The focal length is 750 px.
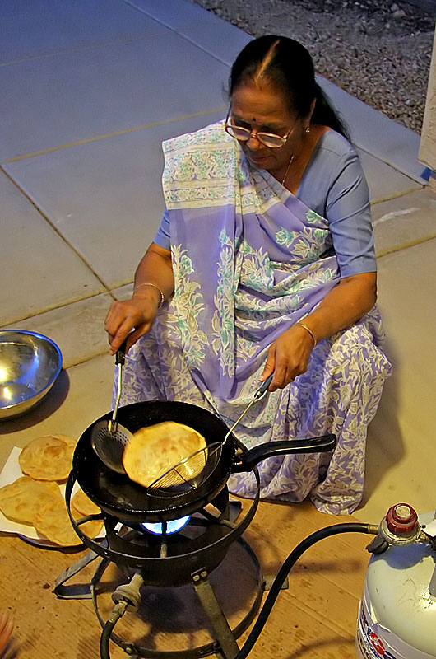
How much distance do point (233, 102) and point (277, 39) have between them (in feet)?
0.47

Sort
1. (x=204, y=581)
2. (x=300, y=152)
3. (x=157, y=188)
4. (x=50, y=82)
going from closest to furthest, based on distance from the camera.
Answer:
(x=204, y=581)
(x=300, y=152)
(x=157, y=188)
(x=50, y=82)

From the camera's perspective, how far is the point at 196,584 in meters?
1.29

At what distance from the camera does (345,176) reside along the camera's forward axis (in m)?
1.55

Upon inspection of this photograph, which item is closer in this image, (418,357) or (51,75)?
(418,357)

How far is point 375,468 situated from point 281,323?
1.58 ft

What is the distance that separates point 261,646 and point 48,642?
418 mm

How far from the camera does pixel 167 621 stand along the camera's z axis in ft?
4.98

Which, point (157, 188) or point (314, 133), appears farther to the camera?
point (157, 188)

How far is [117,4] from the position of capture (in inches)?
184

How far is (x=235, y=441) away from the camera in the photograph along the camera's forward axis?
133cm

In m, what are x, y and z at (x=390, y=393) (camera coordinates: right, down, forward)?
(0.47, 0.18, 2.06)

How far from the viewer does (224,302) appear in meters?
1.66

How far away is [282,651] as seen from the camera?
4.77 ft

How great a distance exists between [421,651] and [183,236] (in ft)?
3.17

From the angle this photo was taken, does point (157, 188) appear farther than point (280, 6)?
No

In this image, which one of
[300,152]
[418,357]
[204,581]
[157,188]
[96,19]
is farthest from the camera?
[96,19]

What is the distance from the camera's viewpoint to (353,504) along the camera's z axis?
1.72m

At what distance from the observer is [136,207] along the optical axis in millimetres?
2879

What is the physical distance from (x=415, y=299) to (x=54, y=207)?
4.62 ft

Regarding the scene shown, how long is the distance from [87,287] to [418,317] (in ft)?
3.51

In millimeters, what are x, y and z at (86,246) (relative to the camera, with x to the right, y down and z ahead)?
(-470, -296, 2691)

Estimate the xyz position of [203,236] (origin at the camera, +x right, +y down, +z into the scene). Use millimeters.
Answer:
(-32, -206, 1658)
